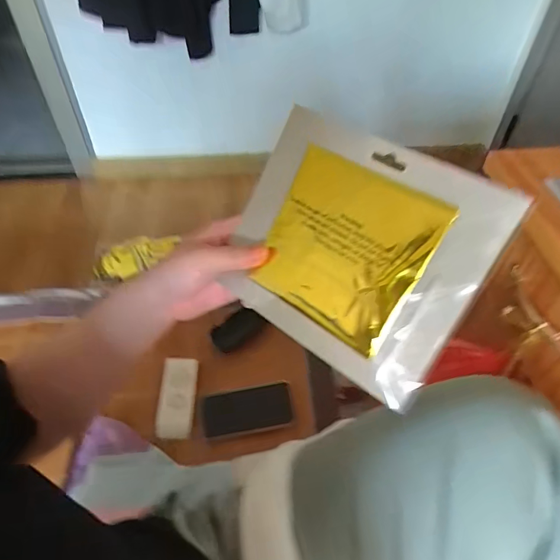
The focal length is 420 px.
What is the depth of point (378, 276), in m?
0.312
